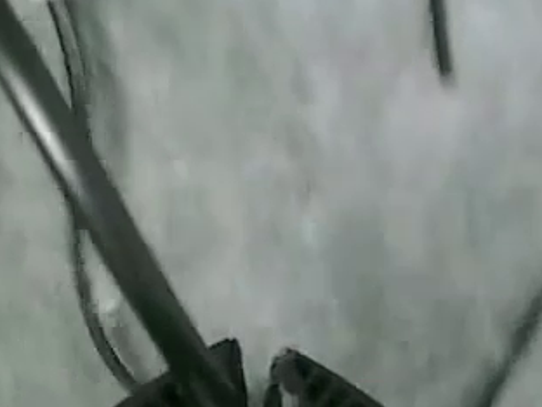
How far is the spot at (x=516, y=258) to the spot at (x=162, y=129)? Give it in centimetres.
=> 10.5 centimetres or so.
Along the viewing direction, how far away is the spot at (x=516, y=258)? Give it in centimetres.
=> About 21.7 centimetres from the camera.
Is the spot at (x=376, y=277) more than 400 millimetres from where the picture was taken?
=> No.
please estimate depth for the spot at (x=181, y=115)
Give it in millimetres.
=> Somewhere near 184 millimetres.
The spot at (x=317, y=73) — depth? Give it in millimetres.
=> Roughly 187 millimetres from the viewpoint.
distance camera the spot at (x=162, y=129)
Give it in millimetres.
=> About 184 millimetres from the camera.
